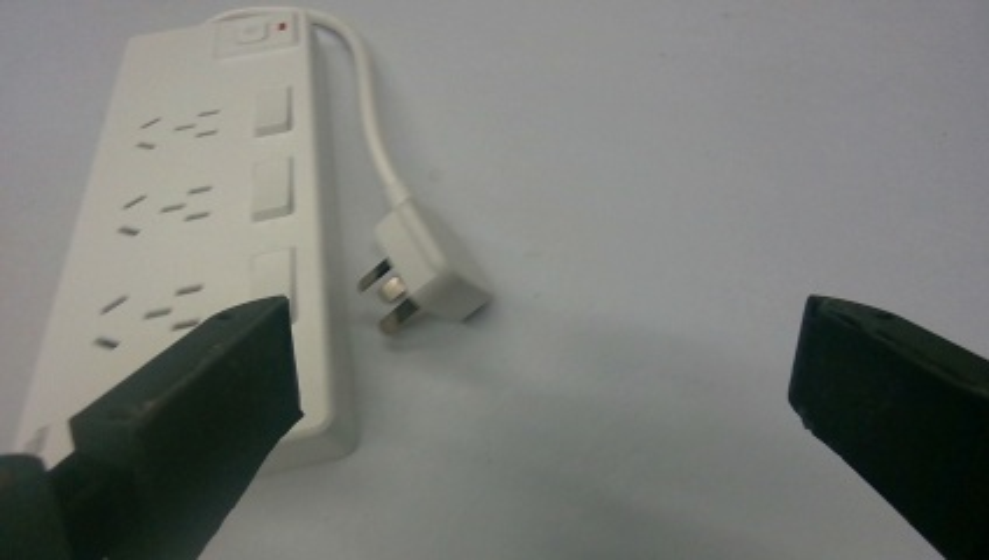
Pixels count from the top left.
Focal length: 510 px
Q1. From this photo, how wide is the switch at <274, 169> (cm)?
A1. about 1.4 cm

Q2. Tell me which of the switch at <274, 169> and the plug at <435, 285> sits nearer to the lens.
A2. the plug

